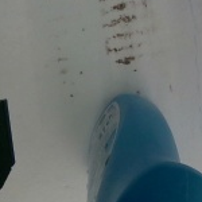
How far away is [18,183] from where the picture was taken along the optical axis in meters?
0.280

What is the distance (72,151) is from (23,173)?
0.050 meters

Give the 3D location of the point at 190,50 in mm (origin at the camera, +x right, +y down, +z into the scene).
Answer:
(79, -44, 253)

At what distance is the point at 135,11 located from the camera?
0.803ft

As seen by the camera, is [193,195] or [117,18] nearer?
[193,195]

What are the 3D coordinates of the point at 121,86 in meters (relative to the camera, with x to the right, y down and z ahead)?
(0.019, -0.013, 0.260)

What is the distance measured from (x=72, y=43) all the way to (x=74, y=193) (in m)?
0.141

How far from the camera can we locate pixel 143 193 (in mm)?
116

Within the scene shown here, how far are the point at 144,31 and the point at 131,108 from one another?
71mm

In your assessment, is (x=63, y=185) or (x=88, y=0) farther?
(x=63, y=185)

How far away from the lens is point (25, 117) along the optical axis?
10.42 inches

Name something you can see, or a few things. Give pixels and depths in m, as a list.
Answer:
- bottle (143, 179): 0.120 m

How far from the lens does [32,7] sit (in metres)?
0.243

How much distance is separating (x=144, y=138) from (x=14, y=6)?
6.15 inches

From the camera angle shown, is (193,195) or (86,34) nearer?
(193,195)

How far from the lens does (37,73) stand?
25.6 cm

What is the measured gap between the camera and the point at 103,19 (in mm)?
246

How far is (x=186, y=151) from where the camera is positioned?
0.276 meters
